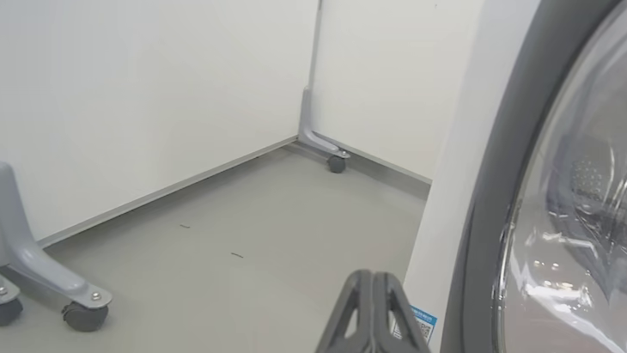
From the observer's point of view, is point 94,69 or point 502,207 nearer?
point 502,207

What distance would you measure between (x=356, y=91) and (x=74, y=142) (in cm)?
71.3

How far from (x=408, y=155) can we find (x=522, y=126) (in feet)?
2.570

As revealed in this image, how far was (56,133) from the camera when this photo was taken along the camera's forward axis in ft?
2.450

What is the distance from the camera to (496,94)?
0.434 meters

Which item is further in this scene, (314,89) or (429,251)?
(314,89)

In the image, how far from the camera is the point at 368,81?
1.198 meters

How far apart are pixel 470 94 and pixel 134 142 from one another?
0.667 meters

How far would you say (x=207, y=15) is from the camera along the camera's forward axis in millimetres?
925

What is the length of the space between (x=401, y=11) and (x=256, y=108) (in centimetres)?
43.9

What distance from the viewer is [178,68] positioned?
0.909 meters

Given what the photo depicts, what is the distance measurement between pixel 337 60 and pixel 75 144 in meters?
0.711

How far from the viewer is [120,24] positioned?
0.783m

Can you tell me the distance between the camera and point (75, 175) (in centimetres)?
79.0

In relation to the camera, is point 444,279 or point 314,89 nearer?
point 444,279

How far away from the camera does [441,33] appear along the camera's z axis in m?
1.041

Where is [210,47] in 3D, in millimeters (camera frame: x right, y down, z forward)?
(-206, -263, 960)

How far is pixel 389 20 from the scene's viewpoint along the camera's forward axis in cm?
111.4

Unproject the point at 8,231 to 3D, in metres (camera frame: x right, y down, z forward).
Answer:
(-0.443, 0.083, 0.667)

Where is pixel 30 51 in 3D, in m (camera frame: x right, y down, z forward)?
(-0.399, -0.174, 0.682)

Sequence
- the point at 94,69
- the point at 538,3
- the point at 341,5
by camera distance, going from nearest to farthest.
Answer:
the point at 538,3, the point at 94,69, the point at 341,5

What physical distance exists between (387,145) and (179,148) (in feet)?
1.820

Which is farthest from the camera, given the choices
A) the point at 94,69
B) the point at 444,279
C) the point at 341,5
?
the point at 341,5
